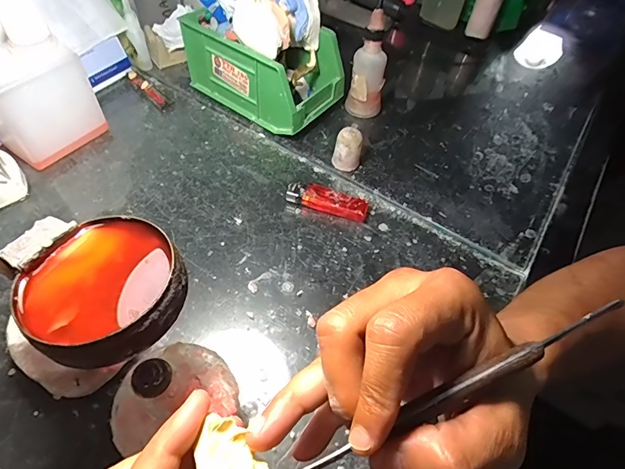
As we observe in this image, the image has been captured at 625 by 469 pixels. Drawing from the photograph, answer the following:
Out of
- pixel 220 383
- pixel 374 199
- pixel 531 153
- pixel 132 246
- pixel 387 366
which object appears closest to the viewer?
pixel 387 366

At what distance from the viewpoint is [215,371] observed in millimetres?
249

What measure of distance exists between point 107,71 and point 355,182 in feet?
1.09

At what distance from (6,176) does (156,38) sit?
10.33 inches

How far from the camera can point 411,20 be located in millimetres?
614

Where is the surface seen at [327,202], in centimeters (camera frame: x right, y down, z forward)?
(1.5, -3.2, 39.3)

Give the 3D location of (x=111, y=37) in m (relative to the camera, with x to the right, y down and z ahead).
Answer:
(-0.240, -0.235, 0.473)

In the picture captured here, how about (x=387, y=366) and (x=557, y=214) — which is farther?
(x=557, y=214)

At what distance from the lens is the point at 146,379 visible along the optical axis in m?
0.19

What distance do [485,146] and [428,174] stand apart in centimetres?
9.0

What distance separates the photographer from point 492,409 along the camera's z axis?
0.541ft

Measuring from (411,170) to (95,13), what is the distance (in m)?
0.40

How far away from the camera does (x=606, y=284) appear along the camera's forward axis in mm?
281

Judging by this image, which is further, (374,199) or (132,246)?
(374,199)

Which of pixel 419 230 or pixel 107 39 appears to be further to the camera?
pixel 107 39

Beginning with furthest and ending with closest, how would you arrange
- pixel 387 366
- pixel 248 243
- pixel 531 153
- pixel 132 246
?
pixel 531 153
pixel 248 243
pixel 132 246
pixel 387 366

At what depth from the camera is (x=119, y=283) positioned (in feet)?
0.66

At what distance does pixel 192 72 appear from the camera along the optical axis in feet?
1.60

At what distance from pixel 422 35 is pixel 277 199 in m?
0.41

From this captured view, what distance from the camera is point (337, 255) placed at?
0.37m

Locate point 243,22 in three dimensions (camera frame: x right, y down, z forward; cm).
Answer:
(-7.1, -21.7, 40.6)

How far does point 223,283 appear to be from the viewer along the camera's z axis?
346mm

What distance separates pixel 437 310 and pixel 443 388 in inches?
1.32
